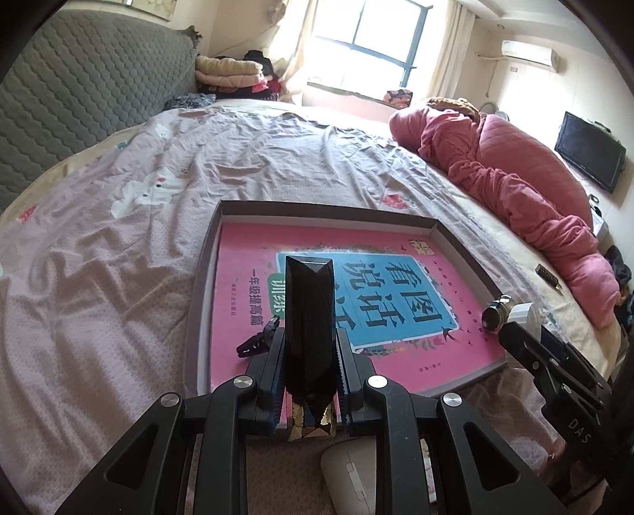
Pixel (396,145) lies at roughly seventy-nine centimetres from the camera.
Pixel (515,328) lies at roughly twelve centimetres from the camera.
The scene depth at pixel (383,395) is seven centimetres.
